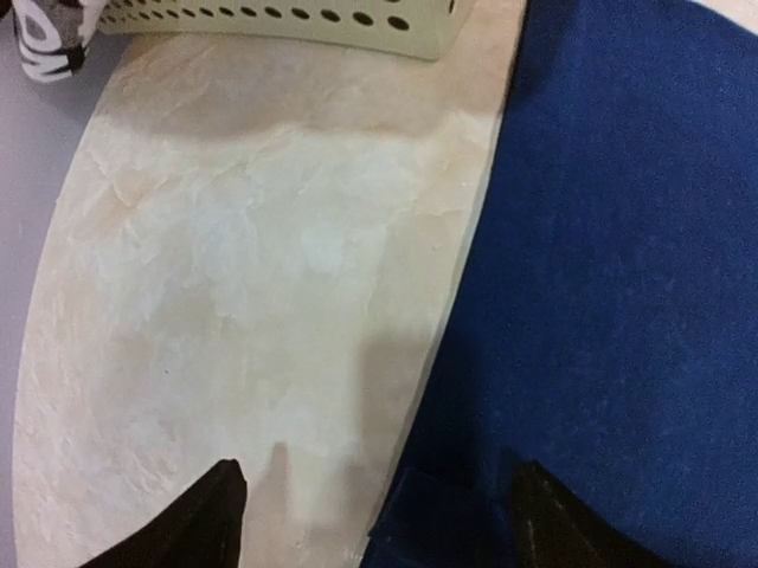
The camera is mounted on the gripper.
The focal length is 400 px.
nearer to end effector the pale perforated plastic basket near (419,28) vs the navy cloth near (598,354): The navy cloth.
